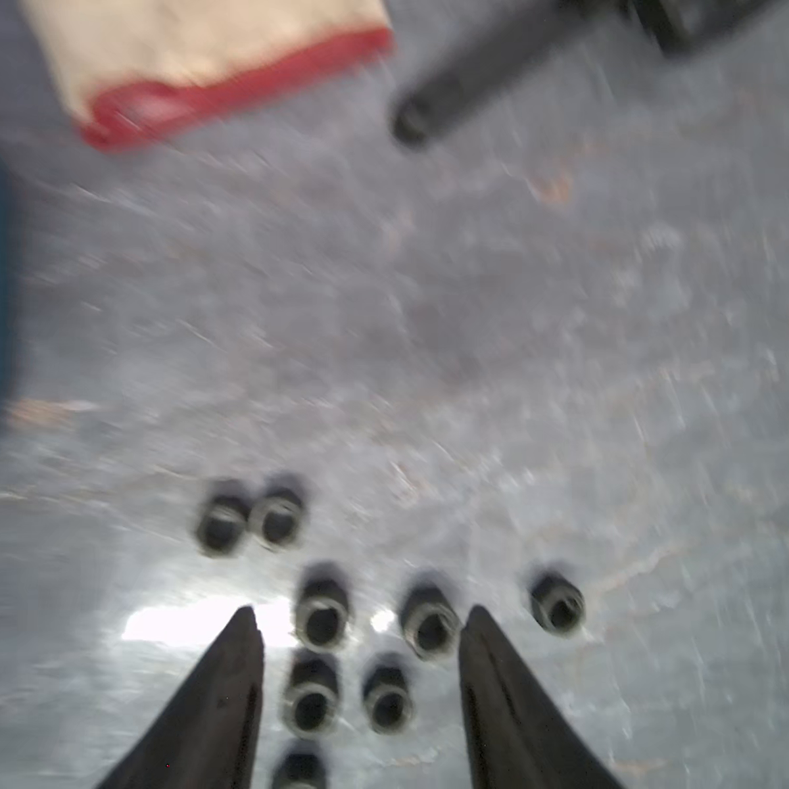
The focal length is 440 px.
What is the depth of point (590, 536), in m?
0.210
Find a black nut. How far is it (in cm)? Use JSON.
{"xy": [557, 601], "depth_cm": 20.5}
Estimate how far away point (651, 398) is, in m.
0.211
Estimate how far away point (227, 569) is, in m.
0.188
